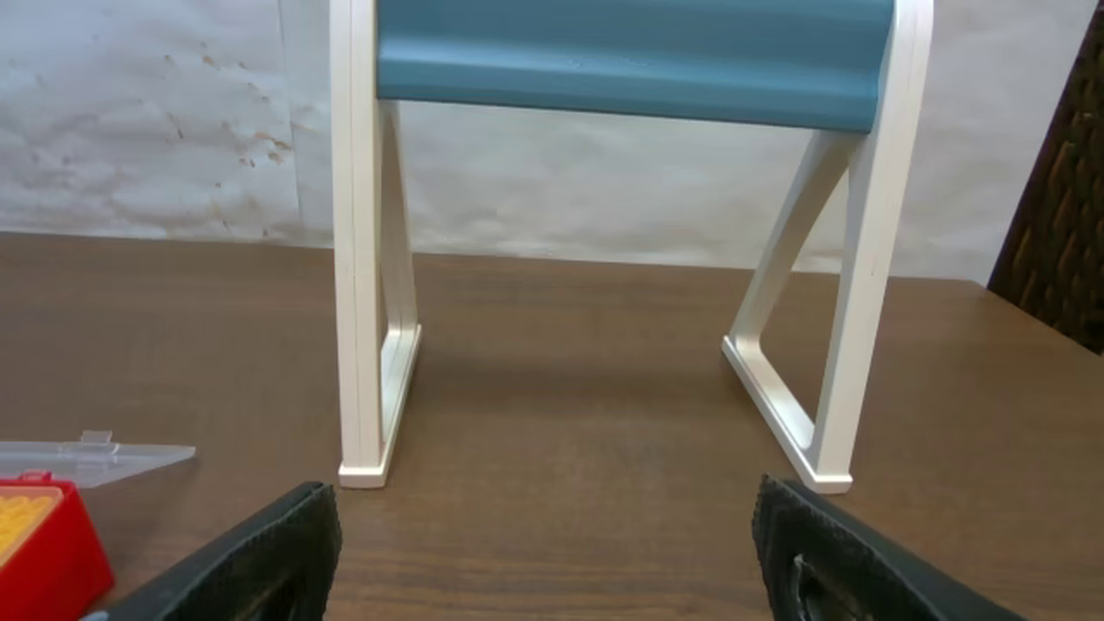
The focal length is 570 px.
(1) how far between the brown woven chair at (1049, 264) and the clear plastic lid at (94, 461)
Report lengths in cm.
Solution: 99.2 cm
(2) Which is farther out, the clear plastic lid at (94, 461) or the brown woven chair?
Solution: The brown woven chair
